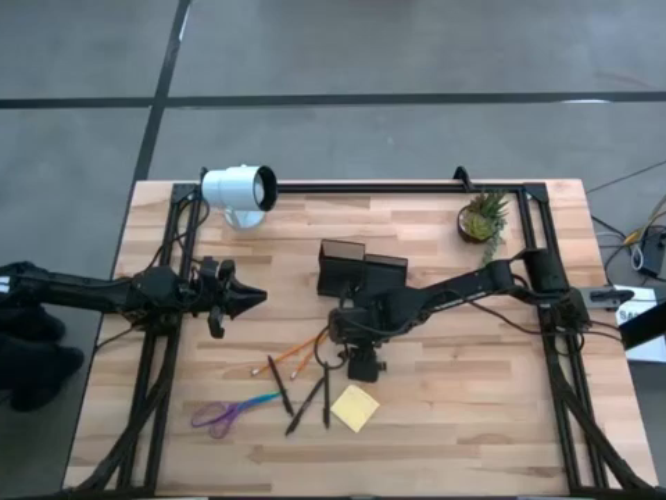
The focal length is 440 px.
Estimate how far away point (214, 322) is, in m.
0.79
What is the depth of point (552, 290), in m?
0.69
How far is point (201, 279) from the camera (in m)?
0.82
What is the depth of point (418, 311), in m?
0.74
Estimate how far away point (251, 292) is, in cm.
88.3
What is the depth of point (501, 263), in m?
0.69
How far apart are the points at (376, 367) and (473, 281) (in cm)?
30.0
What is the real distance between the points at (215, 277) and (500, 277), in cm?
49.9
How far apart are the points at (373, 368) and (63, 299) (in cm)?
62.5
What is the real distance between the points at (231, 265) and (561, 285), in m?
0.62
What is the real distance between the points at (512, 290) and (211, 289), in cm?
53.4
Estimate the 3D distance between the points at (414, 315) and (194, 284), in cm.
42.9
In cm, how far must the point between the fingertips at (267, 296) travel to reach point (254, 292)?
2.6
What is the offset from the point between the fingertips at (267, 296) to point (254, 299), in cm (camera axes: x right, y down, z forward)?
-2.2, 0.4, -1.7
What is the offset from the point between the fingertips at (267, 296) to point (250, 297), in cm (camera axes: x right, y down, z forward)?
-2.9, 0.1, -2.1
